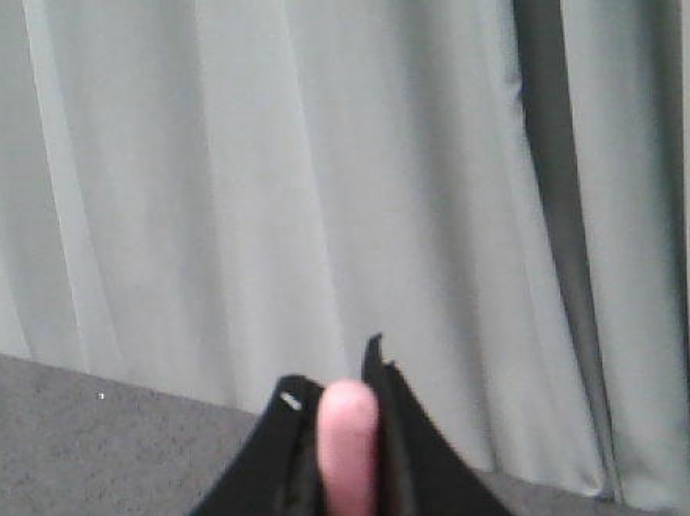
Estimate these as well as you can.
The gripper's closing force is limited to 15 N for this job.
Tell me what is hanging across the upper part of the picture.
It is a pale grey-white curtain with vertical folds.
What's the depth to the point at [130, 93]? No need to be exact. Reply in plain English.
Somewhere near 67 cm.
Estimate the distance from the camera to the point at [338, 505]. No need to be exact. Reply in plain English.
Around 10 cm.
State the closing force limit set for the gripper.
The gripper's closing force limit is 15 N.
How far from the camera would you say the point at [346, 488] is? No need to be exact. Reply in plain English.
It's roughly 10 cm from the lens.
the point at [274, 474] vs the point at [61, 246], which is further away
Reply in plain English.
The point at [61, 246].
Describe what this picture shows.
A rounded pink object sits between dark gripper fingers at the bottom, with a speckled grey surface and pale hanging curtains behind it.
